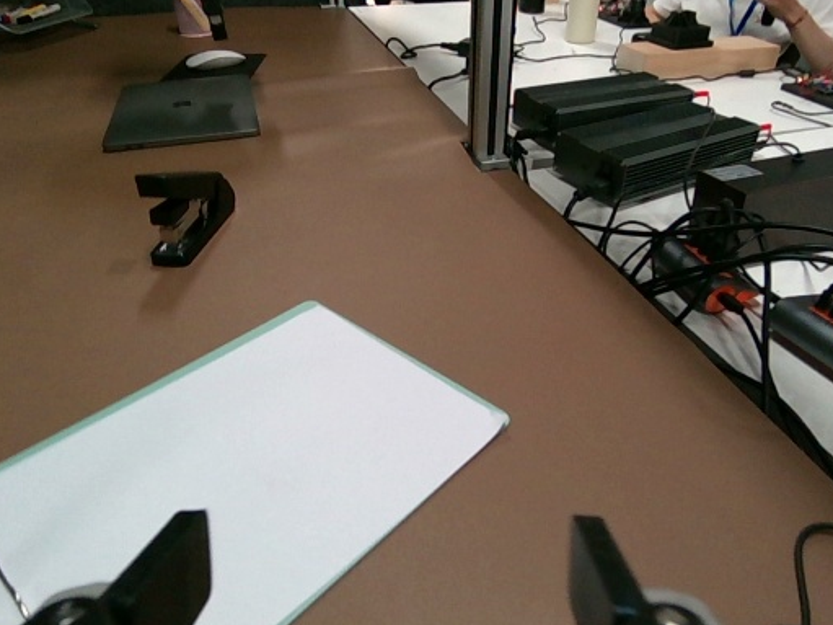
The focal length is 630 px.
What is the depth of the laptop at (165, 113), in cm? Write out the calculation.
Physical size ≈ 20.9 cm
Edges: (111, 119), (252, 104)
Size in pixels = √((252 - 111)² + (119 - 104)²) = 142 px
Distance from the camera = focal length · physical size / size in pixels = 630 · 20.9 / 142 = 92.7 cm
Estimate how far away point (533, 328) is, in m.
0.526
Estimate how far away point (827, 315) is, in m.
0.505
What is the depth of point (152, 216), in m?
0.591
